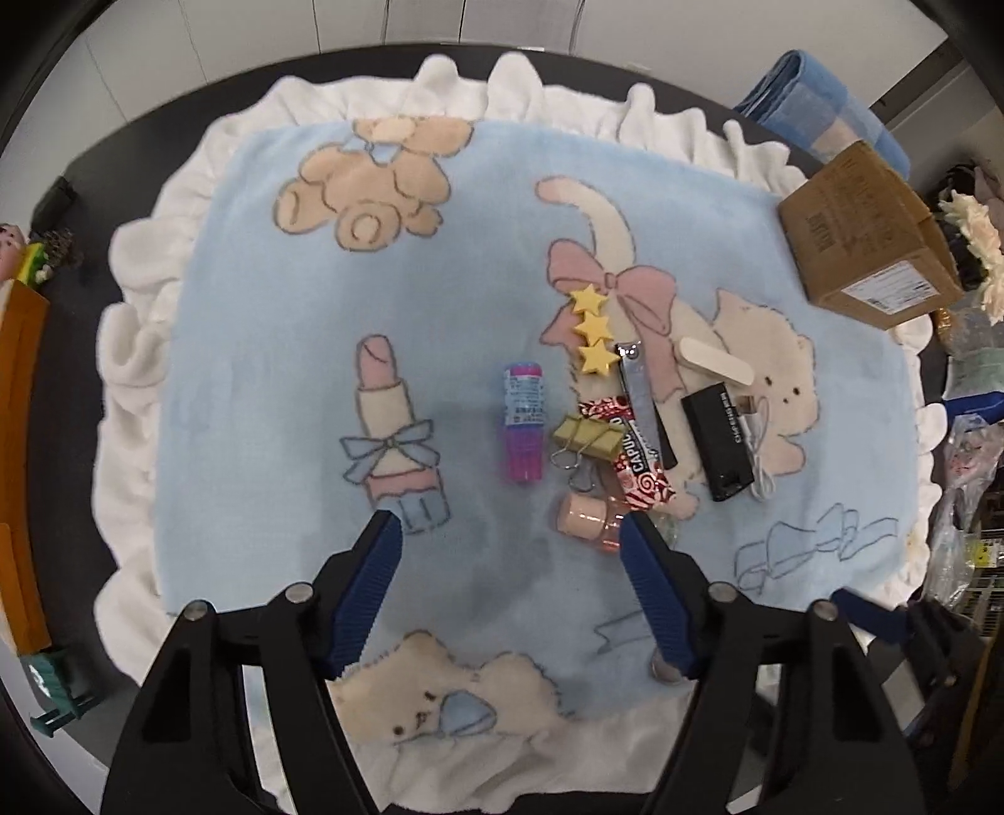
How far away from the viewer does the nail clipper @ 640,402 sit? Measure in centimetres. 18.4
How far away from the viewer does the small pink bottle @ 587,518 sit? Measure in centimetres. 15.8
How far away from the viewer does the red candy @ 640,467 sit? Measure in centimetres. 16.9
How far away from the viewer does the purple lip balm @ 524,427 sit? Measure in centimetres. 16.8
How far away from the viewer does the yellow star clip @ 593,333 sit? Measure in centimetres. 18.5
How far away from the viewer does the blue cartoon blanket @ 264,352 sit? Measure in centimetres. 15.5
